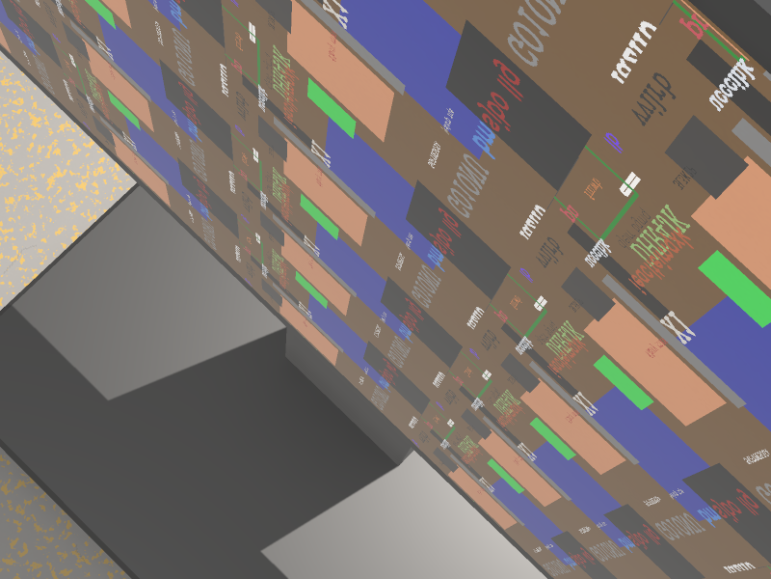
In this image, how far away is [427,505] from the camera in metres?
0.55

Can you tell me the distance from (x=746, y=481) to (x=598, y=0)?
103 millimetres

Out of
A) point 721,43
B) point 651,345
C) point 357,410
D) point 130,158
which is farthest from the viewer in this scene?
point 357,410

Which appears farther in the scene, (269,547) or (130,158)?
(269,547)

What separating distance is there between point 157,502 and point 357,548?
2.75 inches

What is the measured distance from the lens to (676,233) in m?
0.19

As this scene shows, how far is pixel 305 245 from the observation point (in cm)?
34.4

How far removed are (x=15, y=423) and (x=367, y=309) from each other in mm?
236

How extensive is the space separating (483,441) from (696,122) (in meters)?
0.20

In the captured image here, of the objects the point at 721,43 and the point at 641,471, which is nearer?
the point at 721,43

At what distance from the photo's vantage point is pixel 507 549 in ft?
1.79

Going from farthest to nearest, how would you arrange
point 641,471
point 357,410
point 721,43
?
point 357,410, point 641,471, point 721,43

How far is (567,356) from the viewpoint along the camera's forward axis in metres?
0.26

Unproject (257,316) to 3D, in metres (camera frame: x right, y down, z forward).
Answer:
(-0.045, 0.009, 0.557)

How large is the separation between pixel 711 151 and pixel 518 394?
0.465 feet

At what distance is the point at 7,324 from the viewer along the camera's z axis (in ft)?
1.80

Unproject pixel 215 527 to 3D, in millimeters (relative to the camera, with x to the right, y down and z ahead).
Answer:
(-58, 81, 539)

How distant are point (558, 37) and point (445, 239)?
9.2 cm

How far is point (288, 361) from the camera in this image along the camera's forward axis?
554 mm

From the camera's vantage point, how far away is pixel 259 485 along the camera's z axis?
0.54 meters

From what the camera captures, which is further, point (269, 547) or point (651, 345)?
point (269, 547)

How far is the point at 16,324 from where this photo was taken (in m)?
0.55

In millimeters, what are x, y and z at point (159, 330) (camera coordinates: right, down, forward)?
(-79, 14, 553)
